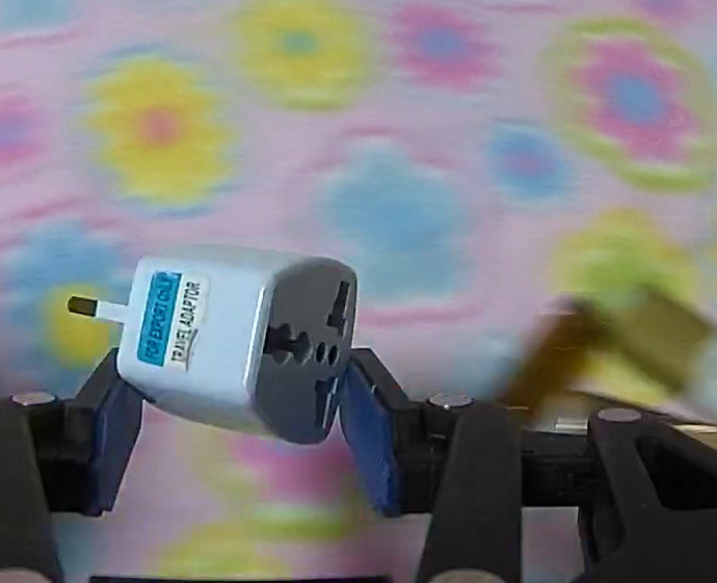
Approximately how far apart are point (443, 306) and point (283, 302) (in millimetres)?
156

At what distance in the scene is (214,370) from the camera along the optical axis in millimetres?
113

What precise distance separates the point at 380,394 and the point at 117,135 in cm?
19.2

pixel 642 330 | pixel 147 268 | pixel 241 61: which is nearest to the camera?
pixel 147 268

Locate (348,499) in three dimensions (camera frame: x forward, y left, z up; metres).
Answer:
(0.248, 0.002, -0.068)

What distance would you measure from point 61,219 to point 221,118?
6.8cm

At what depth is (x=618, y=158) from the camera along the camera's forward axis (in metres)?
0.285

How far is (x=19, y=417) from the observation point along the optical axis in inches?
3.51

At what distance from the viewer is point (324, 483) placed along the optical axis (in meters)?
0.248

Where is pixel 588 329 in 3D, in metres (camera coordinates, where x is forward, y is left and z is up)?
(0.255, -0.078, -0.014)

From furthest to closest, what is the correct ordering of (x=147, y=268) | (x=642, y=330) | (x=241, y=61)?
1. (x=241, y=61)
2. (x=642, y=330)
3. (x=147, y=268)

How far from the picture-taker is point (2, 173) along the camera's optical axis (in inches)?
10.29

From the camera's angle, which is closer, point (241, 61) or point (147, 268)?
point (147, 268)

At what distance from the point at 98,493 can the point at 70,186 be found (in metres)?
0.189

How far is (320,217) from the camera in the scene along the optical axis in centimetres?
26.9

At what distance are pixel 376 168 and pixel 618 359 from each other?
0.110m

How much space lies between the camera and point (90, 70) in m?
0.273

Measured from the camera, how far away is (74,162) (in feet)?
0.864

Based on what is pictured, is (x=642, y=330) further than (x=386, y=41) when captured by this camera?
No

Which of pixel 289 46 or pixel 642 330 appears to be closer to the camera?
pixel 642 330

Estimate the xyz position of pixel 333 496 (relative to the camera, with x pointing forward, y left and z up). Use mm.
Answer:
(248, 7, -67)

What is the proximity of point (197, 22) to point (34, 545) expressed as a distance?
0.844 ft

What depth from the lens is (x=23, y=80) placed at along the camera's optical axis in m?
0.270
